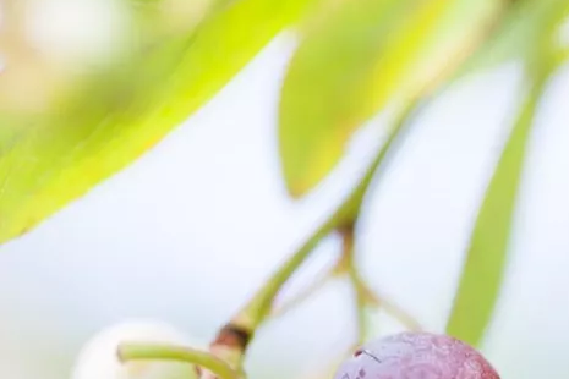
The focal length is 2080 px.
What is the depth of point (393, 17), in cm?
17.2
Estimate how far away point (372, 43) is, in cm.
17.0
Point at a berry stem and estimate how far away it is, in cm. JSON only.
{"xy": [230, 367], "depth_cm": 13.3}
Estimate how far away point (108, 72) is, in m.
0.143
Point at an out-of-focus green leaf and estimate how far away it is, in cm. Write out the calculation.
Location: (493, 232)
Edge pixels: (464, 340), (537, 83)
Apparent span = √((537 − 464)² + (340 − 83)²) = 267 px
Physical span ≈ 2.0 cm
Distance from the camera = focal length × physical span ÷ apparent span = 2080 × 2.0 ÷ 267 = 15.6 cm
